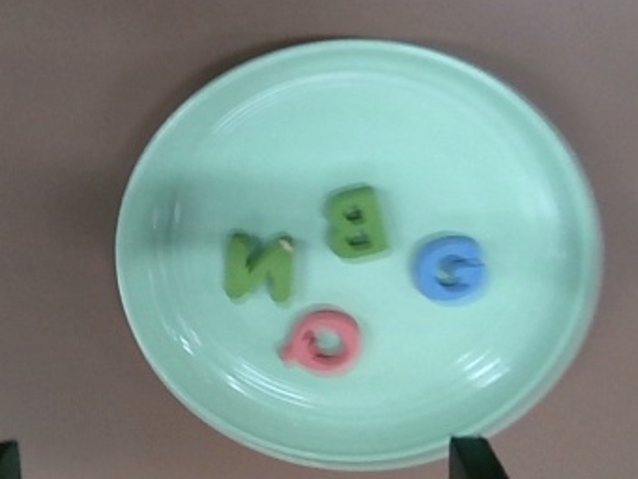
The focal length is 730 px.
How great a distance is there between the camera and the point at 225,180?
1.014 feet

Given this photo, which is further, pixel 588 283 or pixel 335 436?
pixel 335 436

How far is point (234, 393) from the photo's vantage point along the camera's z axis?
345mm

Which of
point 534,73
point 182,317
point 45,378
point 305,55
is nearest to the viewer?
point 305,55

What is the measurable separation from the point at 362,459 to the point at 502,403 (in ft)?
0.229

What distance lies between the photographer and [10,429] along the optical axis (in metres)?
0.376

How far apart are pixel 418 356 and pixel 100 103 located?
18.3 cm

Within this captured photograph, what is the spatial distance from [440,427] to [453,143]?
5.25 inches

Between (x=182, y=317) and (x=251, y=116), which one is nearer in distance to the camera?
(x=251, y=116)

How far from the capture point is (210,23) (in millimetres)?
286

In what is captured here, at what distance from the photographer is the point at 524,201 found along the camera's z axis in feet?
1.009

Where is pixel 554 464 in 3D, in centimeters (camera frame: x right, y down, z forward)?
(11.7, 11.2, 37.4)

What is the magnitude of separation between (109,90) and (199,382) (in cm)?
13.8

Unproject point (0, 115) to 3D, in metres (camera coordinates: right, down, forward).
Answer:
(-0.138, -0.054, 0.304)

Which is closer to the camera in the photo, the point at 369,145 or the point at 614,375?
the point at 369,145

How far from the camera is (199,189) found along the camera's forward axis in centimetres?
31.0

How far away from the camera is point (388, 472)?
0.379 meters

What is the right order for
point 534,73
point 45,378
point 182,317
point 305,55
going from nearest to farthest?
1. point 305,55
2. point 534,73
3. point 182,317
4. point 45,378

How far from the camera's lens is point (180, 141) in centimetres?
28.8

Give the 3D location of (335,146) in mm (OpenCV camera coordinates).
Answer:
(7, -39, 302)

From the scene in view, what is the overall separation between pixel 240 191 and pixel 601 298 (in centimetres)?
16.9

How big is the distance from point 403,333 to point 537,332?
59 mm

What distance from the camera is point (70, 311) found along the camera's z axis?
1.130 feet
